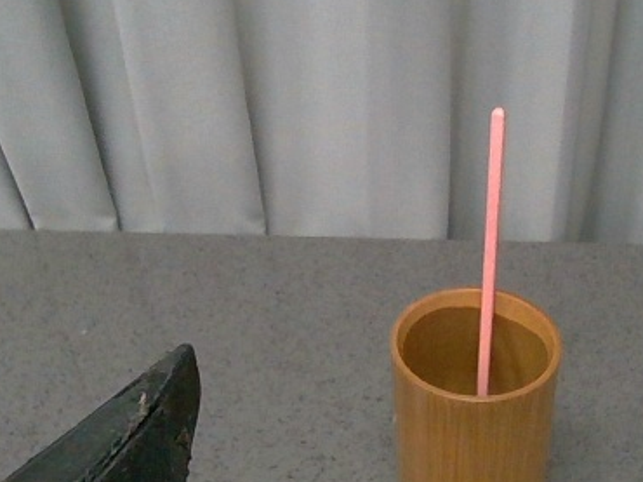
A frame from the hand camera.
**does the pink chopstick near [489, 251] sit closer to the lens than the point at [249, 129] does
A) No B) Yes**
B)

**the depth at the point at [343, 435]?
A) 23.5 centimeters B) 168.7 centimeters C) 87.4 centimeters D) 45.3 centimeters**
D)

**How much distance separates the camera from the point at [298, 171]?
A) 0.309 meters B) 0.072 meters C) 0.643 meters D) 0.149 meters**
C)

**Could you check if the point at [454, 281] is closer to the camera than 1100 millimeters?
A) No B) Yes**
B)

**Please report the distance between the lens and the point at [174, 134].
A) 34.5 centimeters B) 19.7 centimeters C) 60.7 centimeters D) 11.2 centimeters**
C)

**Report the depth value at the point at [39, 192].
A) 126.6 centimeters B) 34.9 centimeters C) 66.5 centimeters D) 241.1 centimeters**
C)

